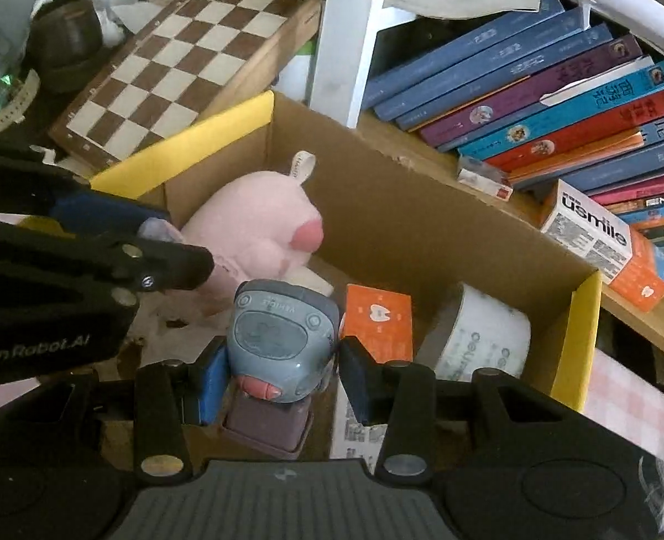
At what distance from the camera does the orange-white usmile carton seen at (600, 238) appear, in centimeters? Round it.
30 cm
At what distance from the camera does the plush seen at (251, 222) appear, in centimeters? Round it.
23 cm
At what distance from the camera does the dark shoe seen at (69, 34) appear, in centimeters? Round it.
29 cm
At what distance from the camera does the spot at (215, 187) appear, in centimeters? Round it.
26 cm
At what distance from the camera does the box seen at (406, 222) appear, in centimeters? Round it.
25 cm
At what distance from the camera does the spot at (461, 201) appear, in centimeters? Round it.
22 cm
